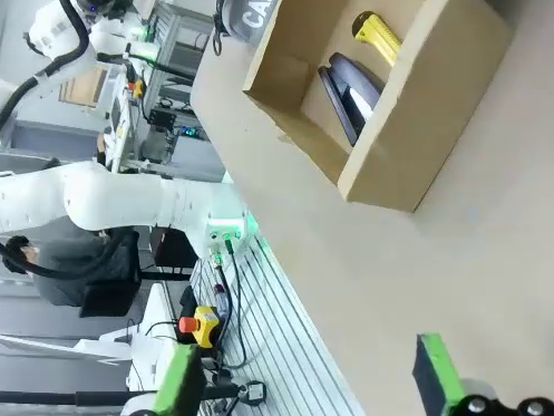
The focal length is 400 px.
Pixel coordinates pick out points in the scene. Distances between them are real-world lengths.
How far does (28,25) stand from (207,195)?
17.341 feet

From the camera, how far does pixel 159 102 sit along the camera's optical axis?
223.6cm

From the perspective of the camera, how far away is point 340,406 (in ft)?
1.829

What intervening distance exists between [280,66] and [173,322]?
728 millimetres

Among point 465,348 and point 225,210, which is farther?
point 225,210

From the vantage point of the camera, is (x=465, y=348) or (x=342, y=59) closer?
(x=465, y=348)

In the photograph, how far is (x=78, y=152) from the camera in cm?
513.7

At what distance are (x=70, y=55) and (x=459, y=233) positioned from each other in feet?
2.653

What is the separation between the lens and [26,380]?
2480 millimetres

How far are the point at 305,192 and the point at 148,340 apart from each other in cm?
72.2

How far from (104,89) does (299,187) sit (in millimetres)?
2872

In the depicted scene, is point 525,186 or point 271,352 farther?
point 271,352

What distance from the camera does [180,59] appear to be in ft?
7.608

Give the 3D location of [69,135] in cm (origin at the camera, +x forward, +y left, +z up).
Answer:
(505.0, 287.9, 103.6)

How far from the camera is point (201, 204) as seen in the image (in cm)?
83.8

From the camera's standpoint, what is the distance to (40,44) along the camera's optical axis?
2.460 feet

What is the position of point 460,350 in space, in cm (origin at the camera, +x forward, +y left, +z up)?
(27.6, -14.2, -10.9)

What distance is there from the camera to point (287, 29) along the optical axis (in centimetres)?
43.6

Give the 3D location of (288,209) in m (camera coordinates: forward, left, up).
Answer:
(0.510, -0.014, -0.001)

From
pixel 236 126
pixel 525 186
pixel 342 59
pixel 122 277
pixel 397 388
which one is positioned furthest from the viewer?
pixel 122 277

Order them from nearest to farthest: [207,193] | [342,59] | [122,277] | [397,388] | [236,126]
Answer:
[397,388], [342,59], [236,126], [207,193], [122,277]

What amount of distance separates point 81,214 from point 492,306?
66.9cm

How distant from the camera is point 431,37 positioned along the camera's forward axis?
0.238 metres
